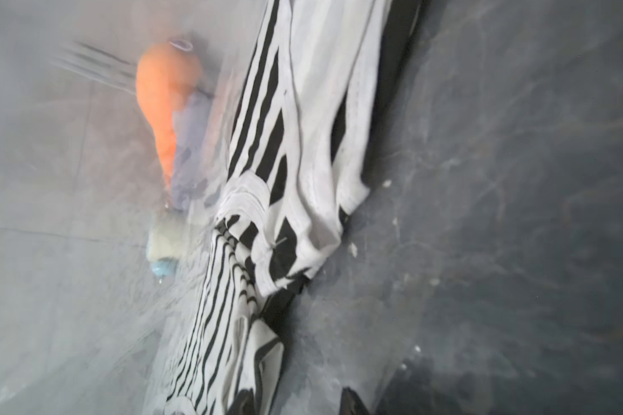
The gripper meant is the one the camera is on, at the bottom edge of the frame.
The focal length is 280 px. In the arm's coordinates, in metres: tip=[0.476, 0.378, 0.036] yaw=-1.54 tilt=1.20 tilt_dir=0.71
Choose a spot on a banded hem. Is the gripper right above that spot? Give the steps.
Banded hem: at (182, 411)
Going straight down, the gripper lands at: (344, 398)
Error right in the picture: about -0.215 m
Error up in the picture: about -0.034 m
Picture right, in the arm's axes = (cos(yaw), sin(yaw)) = (cos(-1.54), sin(-1.54)) = (0.031, -1.000)
Picture up, in the arm's axes = (-sin(yaw), cos(yaw)) = (1.000, 0.031)
Move = error right * picture right + error up * picture up = -0.215 * (0.031, -1.000) + (-0.034) * (1.000, 0.031) = (-0.041, 0.214) m
New position = tip + move = (0.476, 0.378) + (-0.041, 0.214) = (0.435, 0.592) m
Distance to move = sqrt((-0.041)^2 + 0.214^2) = 0.218 m
Lined up (within 0.02 m)? 0.218 >= 0.02, so no
